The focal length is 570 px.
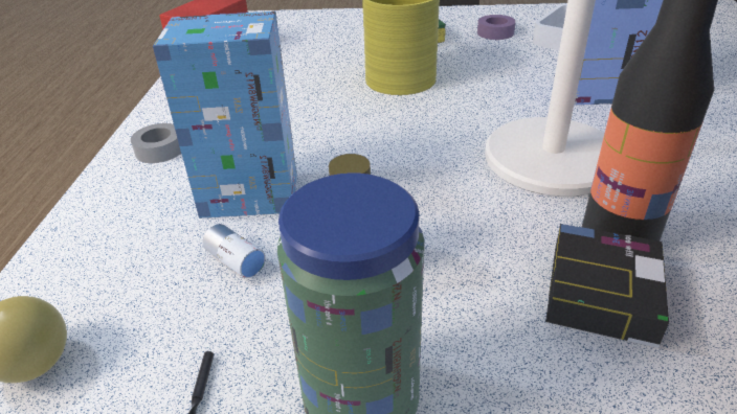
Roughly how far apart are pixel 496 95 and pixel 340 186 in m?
0.456

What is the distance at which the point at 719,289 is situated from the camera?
0.431 metres

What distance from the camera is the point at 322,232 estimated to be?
25.9cm

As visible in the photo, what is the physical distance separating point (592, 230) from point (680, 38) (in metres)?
0.152

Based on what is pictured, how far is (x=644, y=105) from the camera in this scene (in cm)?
38.7

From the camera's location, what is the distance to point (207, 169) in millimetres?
486

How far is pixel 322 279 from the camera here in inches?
10.13

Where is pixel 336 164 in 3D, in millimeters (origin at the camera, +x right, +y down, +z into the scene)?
(-23, -30, 406)

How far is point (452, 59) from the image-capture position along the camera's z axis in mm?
783

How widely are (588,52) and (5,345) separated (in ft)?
1.968

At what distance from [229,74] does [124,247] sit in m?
0.182

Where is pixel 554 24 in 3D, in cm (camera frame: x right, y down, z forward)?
(27.7, -27.3, 85.4)

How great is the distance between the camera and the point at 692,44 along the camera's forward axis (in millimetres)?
365

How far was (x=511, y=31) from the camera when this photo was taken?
832 mm

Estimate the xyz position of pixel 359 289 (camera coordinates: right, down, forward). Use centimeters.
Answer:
(-0.4, 3.7, 25.5)

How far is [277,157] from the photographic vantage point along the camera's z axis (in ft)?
1.581
